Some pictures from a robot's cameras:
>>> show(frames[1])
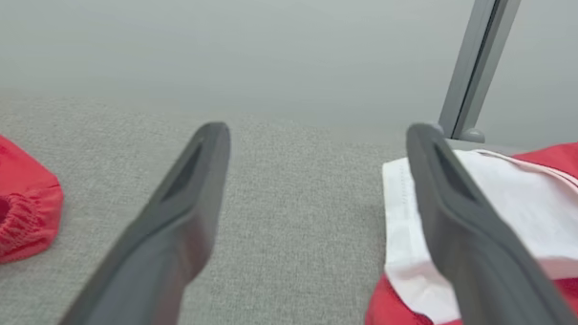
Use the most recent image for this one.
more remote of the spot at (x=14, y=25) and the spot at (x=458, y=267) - The spot at (x=14, y=25).
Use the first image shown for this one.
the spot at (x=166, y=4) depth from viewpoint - 68 centimeters.
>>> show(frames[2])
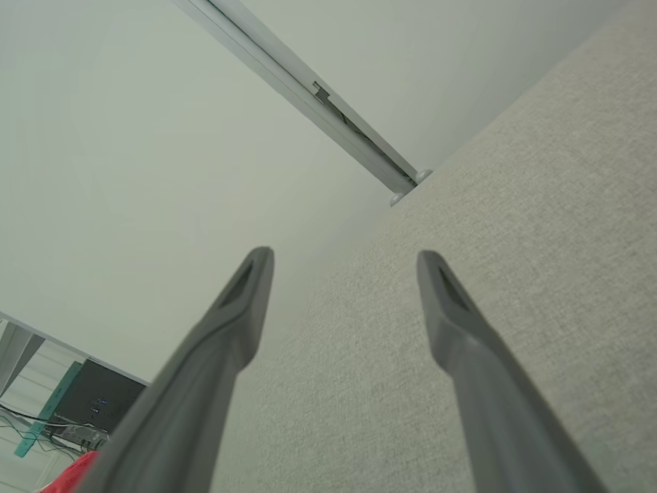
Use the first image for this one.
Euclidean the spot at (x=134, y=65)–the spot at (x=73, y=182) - 46 centimeters.
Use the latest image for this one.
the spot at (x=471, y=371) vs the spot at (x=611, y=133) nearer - The spot at (x=471, y=371).
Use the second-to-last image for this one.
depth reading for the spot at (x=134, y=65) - 74 centimeters.
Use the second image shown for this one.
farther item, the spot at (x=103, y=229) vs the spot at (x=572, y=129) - The spot at (x=103, y=229).
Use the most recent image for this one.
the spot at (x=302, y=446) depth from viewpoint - 29 centimeters.
